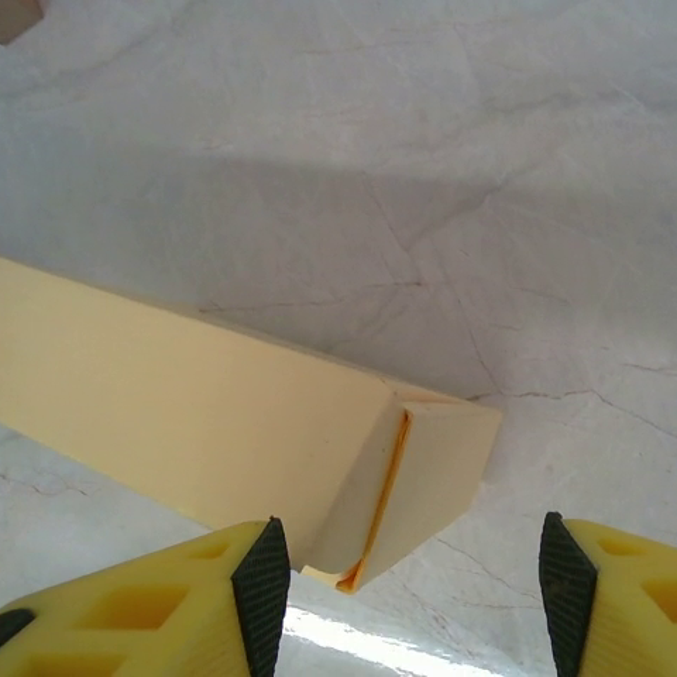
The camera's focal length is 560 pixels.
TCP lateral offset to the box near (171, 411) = Left by 0.06 m.
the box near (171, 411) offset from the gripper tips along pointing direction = 0.05 m.
